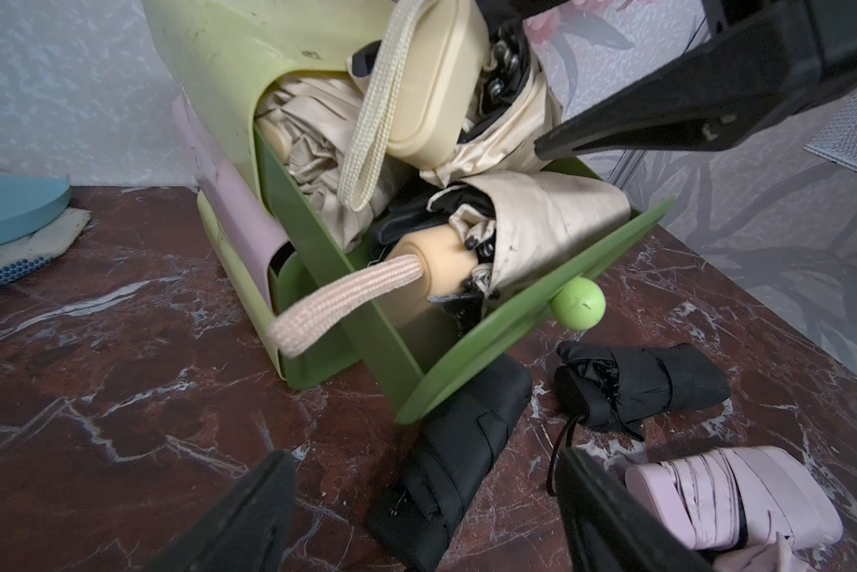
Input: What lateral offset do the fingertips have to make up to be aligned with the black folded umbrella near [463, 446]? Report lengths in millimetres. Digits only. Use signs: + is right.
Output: 27
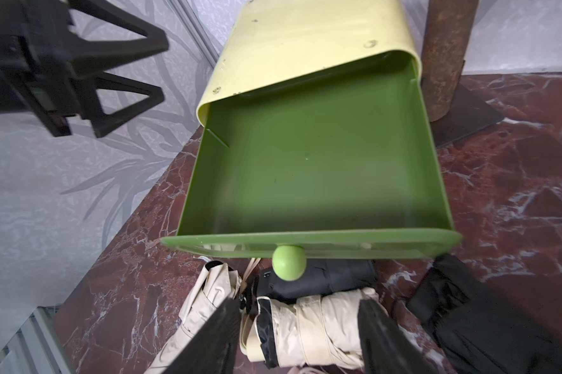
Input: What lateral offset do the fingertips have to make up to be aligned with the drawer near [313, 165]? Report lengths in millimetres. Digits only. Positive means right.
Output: 14
